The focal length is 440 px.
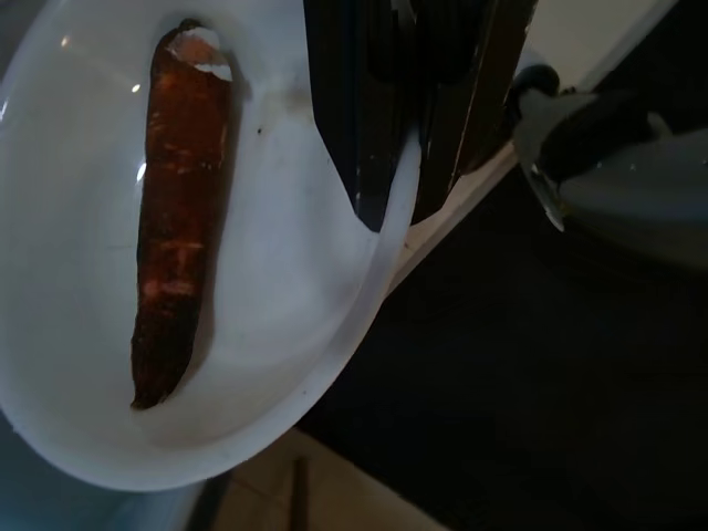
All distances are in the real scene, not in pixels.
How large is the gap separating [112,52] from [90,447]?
0.421 ft

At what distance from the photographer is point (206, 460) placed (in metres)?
0.089

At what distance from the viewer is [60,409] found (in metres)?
0.122

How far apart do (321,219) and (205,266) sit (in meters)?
0.049

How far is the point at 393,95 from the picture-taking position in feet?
0.215

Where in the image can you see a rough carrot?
(176, 209)

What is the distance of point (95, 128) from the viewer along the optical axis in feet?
0.521

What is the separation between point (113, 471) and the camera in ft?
0.336

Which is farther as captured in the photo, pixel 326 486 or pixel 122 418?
pixel 326 486

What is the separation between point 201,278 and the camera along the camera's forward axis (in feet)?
0.490

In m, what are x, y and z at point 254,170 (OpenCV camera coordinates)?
(-0.032, -0.034, 0.143)

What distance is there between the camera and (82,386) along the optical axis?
0.132 m

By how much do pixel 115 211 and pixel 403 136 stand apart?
12.9cm

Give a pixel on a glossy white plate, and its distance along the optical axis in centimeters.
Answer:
(68, 333), 14.4 centimeters

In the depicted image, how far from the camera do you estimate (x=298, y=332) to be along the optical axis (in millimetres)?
123

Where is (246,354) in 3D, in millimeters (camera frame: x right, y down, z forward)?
(-32, 24, 132)

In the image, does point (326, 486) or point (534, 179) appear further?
point (326, 486)

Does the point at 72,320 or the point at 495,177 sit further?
the point at 495,177

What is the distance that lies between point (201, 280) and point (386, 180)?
94 millimetres
